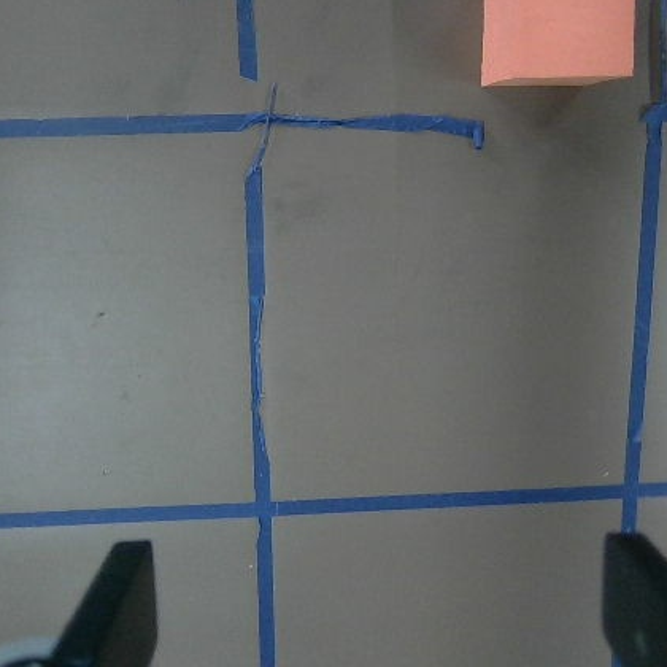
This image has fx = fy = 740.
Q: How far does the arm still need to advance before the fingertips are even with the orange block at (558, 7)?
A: about 22.1 centimetres
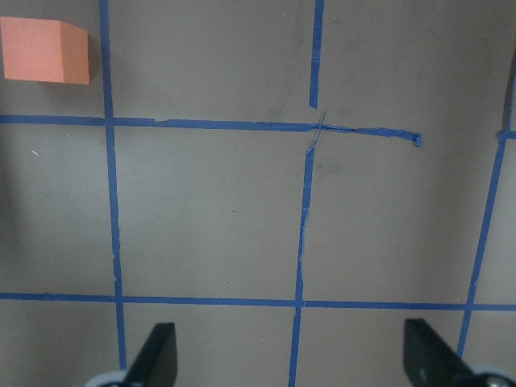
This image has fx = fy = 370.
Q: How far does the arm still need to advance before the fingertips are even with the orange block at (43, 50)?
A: about 23.0 centimetres
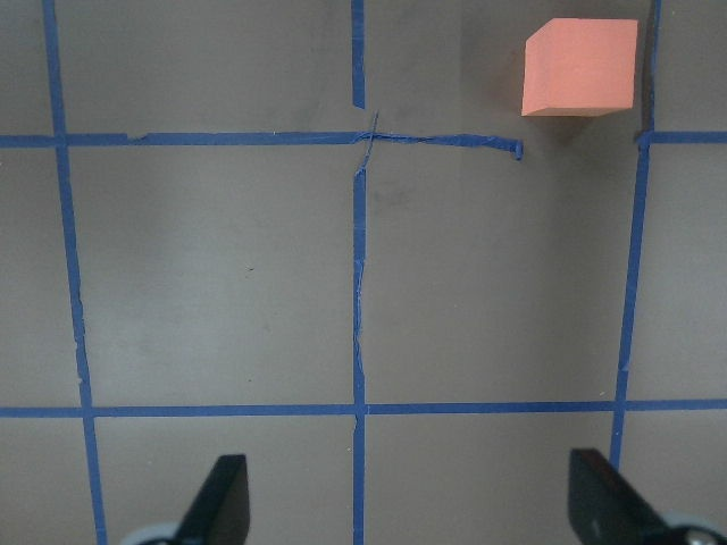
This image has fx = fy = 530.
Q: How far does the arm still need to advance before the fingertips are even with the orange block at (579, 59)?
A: about 22.9 centimetres
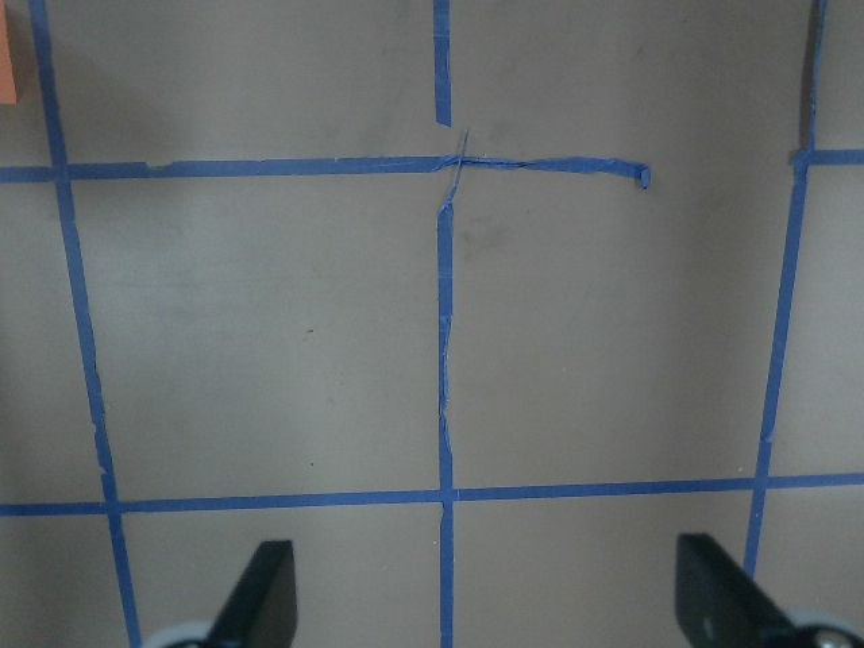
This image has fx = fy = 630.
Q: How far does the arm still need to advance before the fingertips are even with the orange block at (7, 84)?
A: about 23.3 centimetres
